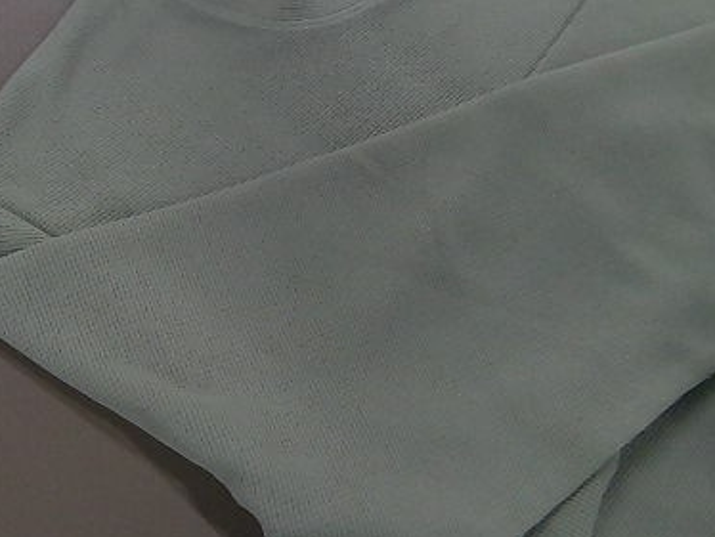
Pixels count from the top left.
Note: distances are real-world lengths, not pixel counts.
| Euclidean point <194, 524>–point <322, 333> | 9 cm |
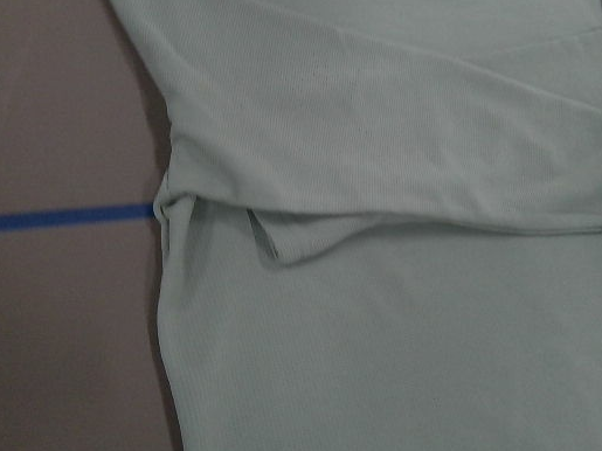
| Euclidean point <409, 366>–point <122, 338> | 17 cm |
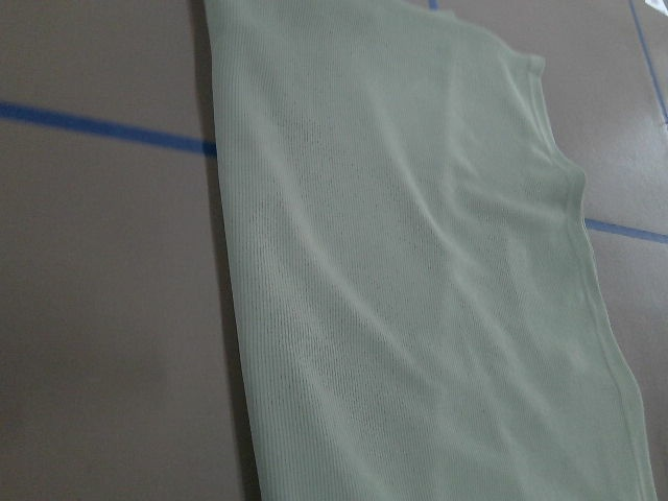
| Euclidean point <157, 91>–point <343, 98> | 13 cm |
